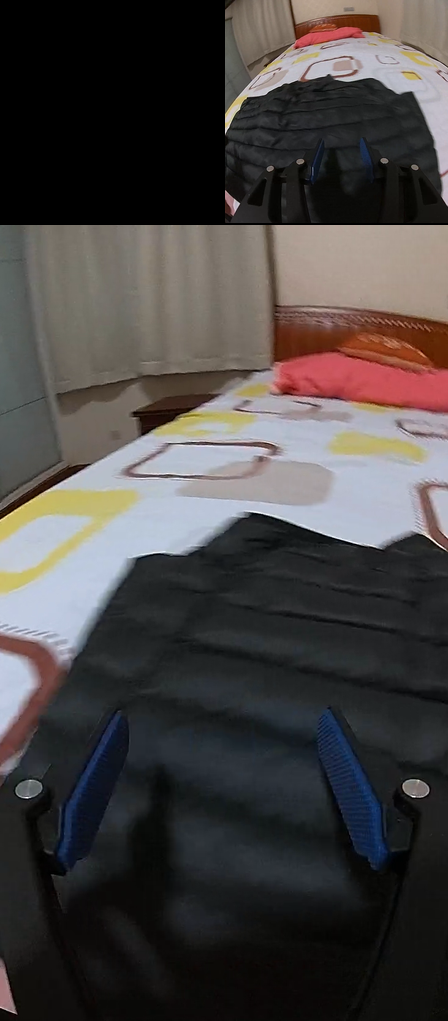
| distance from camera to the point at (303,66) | 499 mm |
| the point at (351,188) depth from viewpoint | 99 mm |
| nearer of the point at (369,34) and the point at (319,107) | the point at (319,107) |
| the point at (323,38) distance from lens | 1014 mm |
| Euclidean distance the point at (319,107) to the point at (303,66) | 394 mm |
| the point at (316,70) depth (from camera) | 427 mm |
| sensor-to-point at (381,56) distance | 459 mm |
